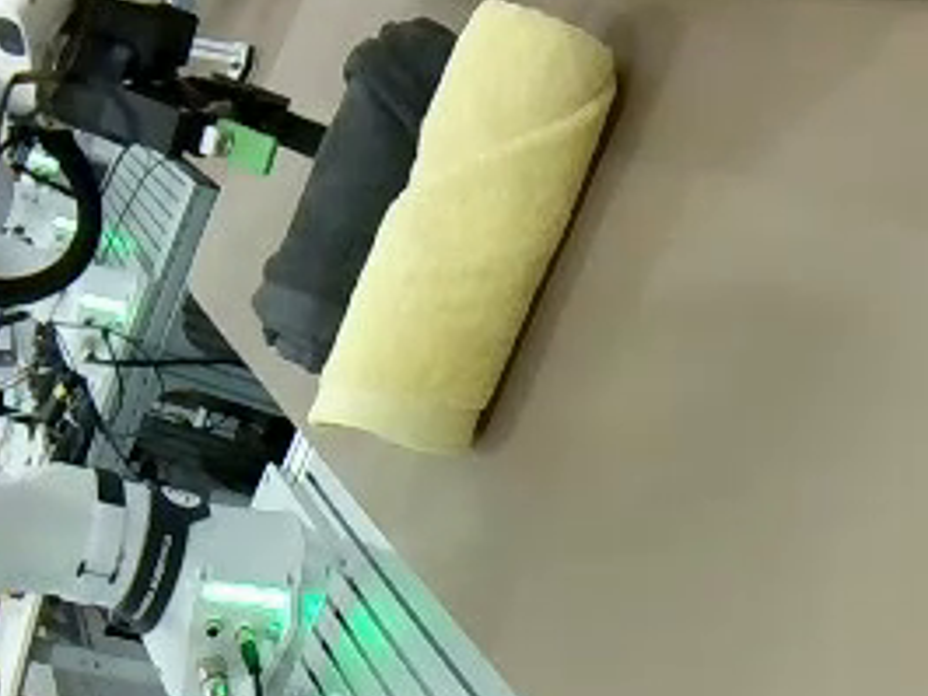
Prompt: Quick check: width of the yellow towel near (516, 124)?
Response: Just about 75 millimeters.

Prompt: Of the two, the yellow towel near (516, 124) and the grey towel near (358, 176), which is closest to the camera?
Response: The yellow towel is closer.

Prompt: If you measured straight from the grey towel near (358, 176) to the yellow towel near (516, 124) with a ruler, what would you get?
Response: About 165 millimeters apart.

